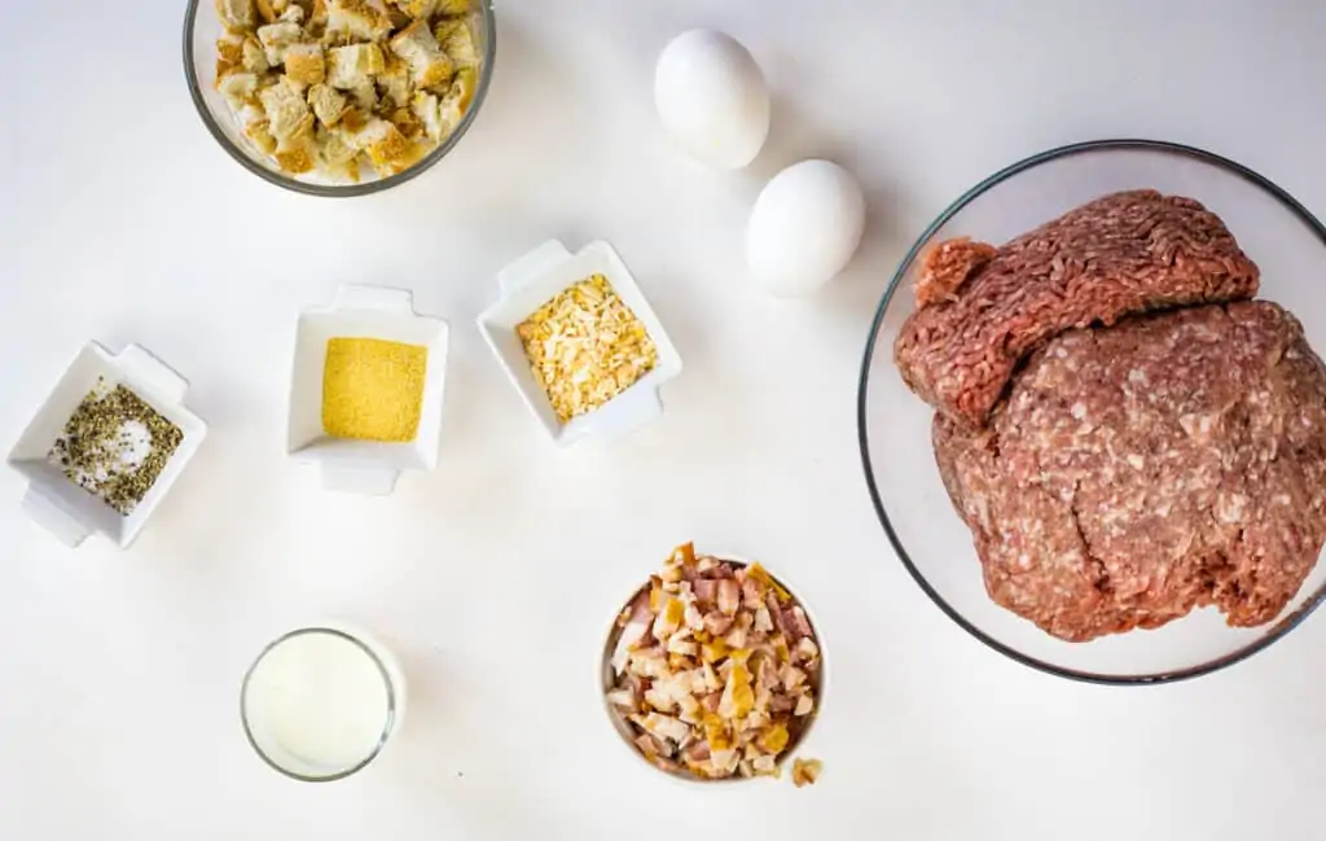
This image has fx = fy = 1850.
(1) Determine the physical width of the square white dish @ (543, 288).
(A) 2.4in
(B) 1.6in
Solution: (A) 2.4in
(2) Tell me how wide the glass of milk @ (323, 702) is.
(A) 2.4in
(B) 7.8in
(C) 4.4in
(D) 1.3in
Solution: (A) 2.4in
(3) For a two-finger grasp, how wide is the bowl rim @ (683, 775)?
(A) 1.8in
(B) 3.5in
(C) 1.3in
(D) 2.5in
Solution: (B) 3.5in
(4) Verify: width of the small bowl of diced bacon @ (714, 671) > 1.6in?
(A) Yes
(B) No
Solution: (A) Yes
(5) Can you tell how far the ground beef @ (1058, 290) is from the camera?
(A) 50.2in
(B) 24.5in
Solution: (B) 24.5in
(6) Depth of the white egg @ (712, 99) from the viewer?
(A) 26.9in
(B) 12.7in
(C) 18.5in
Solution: (A) 26.9in
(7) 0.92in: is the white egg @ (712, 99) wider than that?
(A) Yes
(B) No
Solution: (A) Yes
